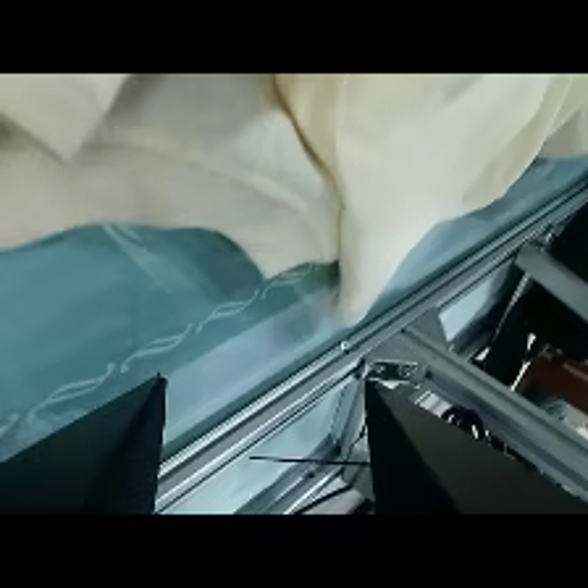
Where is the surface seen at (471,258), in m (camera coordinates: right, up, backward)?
(0.142, 0.033, -0.455)

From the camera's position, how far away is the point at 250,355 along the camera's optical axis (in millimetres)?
302

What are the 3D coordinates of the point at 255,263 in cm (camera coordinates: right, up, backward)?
(-0.7, 1.6, -24.6)

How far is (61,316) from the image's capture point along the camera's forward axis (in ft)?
0.64

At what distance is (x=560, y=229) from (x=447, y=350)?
24.6 centimetres

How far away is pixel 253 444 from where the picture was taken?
0.36 metres

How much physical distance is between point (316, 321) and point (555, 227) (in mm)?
310

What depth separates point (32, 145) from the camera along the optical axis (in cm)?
15.0

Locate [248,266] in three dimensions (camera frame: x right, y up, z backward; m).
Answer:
(-0.010, 0.015, -0.258)

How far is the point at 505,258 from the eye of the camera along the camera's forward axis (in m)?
0.50

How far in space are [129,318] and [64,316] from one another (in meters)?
0.03

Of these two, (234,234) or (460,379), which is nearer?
(234,234)

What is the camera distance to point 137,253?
20.5 cm

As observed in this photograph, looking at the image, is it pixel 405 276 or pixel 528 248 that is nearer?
pixel 405 276

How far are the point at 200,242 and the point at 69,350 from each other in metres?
0.06

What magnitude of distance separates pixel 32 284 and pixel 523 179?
379 mm

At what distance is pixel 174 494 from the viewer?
31.9cm

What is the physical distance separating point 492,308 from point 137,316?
1.392ft

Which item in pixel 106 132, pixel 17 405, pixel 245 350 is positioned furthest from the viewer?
pixel 245 350

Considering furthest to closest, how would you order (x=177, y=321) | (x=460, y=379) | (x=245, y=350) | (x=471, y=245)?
(x=471, y=245) → (x=460, y=379) → (x=245, y=350) → (x=177, y=321)

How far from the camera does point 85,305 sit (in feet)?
0.66

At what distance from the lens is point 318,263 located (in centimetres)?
30.0

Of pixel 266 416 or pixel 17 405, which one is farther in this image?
pixel 266 416
